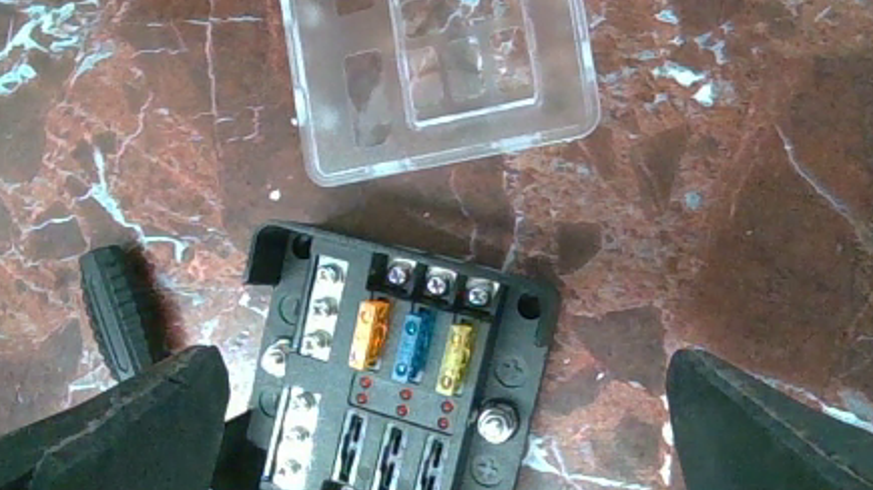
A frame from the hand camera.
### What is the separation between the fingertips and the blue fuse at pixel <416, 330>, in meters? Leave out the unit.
0.065

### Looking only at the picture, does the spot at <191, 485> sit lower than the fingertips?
yes

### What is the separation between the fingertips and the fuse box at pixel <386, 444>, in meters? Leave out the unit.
0.083

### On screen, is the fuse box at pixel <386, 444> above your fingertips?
no

